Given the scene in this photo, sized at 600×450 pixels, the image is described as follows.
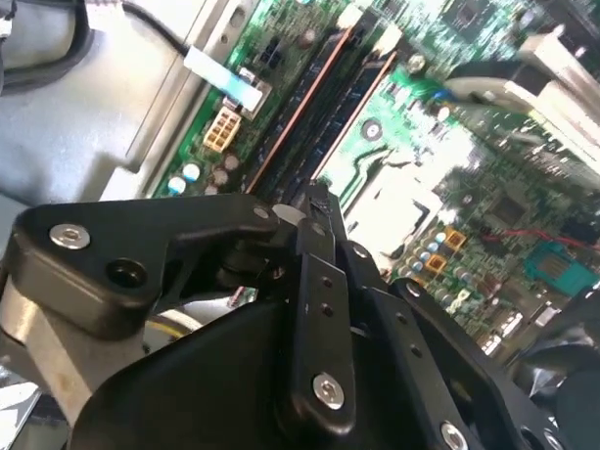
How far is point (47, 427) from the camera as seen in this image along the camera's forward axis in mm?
214

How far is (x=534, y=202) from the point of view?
24.1 cm

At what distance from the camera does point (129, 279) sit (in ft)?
0.234

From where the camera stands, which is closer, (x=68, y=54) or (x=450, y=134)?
(x=68, y=54)

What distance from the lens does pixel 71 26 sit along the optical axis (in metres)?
0.179

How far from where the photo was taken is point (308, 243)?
0.109 m

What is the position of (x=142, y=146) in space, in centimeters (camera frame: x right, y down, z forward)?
(-8.3, -4.2, 20.4)

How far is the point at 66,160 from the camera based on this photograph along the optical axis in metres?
0.201

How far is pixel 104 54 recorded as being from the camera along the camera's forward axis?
0.611ft

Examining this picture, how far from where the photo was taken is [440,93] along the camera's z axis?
190mm

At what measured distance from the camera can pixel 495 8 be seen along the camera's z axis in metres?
0.191

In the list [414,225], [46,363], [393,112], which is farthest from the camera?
[414,225]

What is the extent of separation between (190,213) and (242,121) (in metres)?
0.101

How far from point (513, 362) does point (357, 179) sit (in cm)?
14.0

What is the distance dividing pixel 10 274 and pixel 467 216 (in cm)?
22.9

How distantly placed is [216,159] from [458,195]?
0.141 meters

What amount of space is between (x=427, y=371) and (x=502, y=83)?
0.377 ft

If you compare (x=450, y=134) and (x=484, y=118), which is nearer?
(x=484, y=118)

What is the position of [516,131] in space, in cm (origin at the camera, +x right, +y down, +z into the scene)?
(9.3, -4.0, 16.5)

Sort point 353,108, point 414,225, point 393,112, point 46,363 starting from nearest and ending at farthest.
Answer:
point 46,363 < point 353,108 < point 393,112 < point 414,225

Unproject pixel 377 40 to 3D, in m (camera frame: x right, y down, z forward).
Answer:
(0.035, -0.084, 0.175)

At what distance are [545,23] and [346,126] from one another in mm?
124

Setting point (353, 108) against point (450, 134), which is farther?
point (450, 134)
